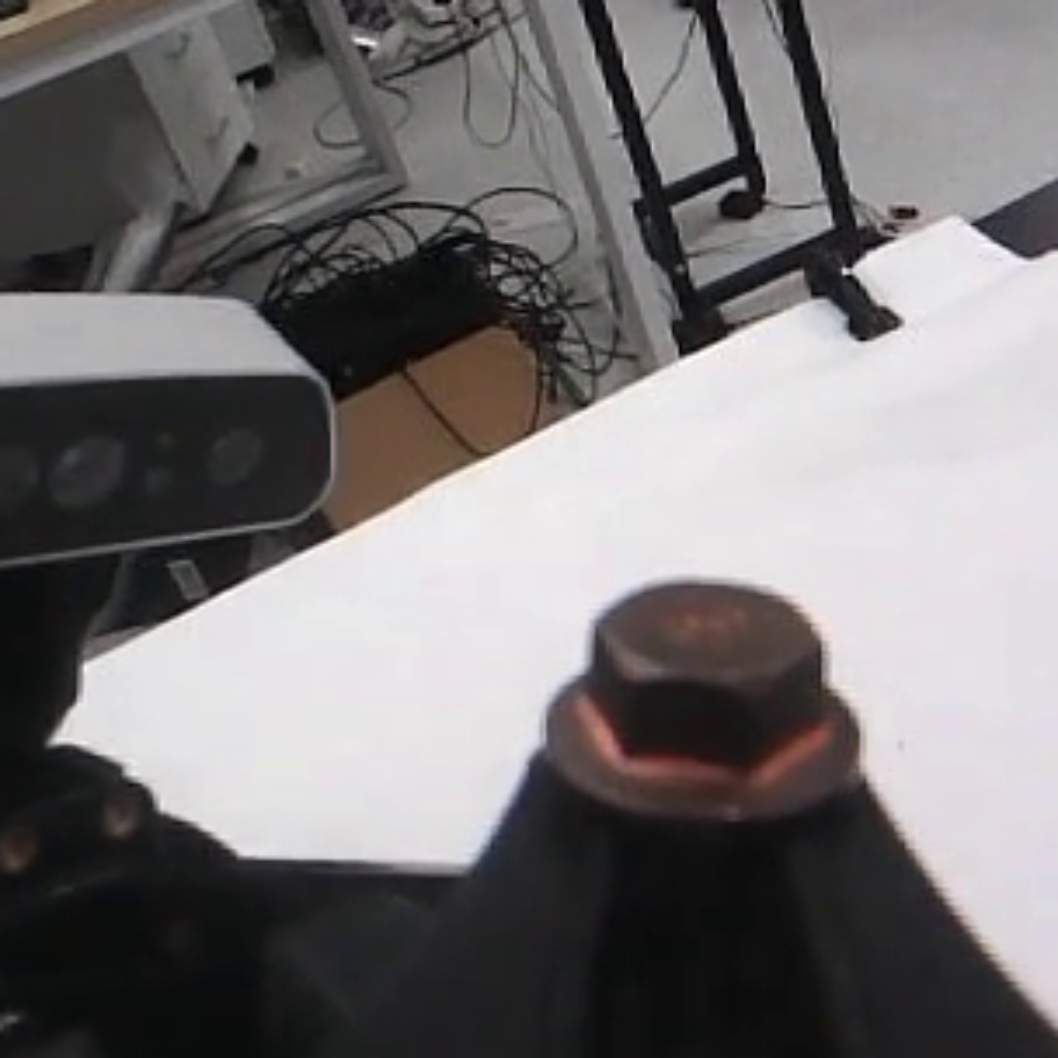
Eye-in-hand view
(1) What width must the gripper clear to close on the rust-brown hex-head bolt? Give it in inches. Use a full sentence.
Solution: For the rust-brown hex-head bolt, the width is 0.7 inches.
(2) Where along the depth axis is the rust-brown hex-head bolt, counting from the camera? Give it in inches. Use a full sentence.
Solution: The camera sees the rust-brown hex-head bolt at a depth of 4.0 inches.
